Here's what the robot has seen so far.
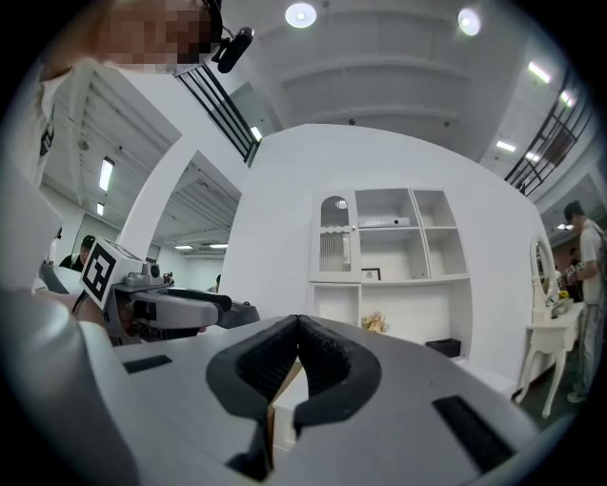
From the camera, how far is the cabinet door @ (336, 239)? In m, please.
approx. 0.87 metres
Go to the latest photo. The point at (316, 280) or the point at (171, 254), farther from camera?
the point at (171, 254)
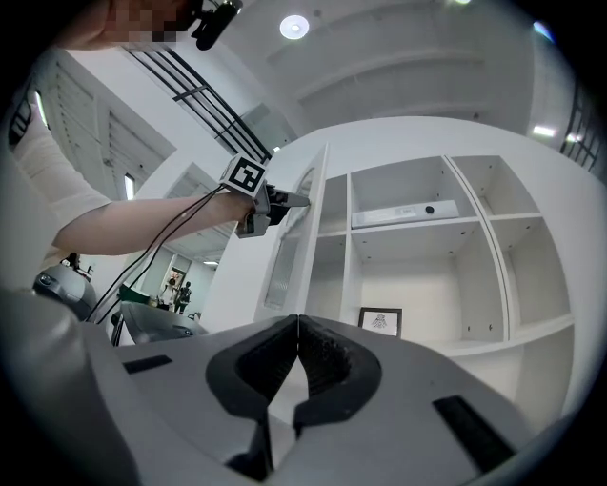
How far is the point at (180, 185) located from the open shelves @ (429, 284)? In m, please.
approx. 2.84 metres
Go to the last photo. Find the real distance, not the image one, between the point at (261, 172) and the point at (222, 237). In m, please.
approx. 3.38 metres
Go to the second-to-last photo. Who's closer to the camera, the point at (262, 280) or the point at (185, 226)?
the point at (262, 280)
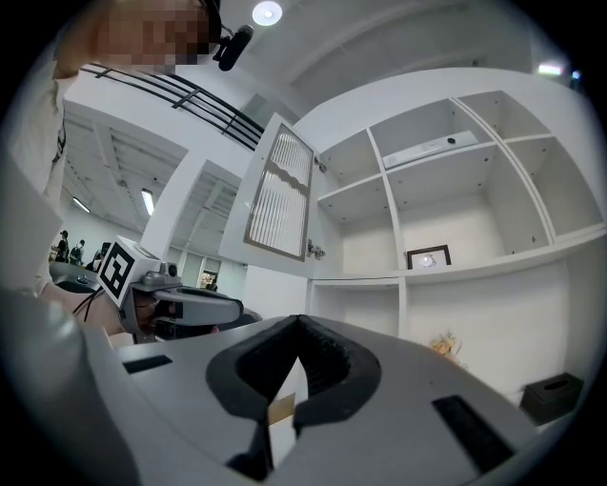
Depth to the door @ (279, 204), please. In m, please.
approx. 0.42 metres
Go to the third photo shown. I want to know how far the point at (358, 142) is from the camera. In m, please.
approx. 0.58 metres
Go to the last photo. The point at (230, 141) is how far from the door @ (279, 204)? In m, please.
approx. 1.68 metres
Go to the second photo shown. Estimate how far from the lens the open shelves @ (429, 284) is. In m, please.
approx. 0.42 metres
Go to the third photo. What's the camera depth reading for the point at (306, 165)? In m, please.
approx. 0.57 metres
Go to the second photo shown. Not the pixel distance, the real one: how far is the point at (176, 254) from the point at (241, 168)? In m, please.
approx. 6.66 metres
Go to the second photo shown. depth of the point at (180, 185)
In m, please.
approx. 1.70 metres
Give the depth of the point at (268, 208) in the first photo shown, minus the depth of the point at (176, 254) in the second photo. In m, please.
-3.16 metres
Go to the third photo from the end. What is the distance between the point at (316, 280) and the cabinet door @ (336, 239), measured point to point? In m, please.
approx. 0.27 metres
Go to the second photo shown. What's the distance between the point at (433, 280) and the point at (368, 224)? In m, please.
approx. 0.34 metres
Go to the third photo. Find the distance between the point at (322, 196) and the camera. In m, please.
approx. 0.62 metres
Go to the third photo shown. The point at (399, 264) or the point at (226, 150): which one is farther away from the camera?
the point at (226, 150)
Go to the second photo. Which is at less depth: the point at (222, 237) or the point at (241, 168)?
the point at (241, 168)
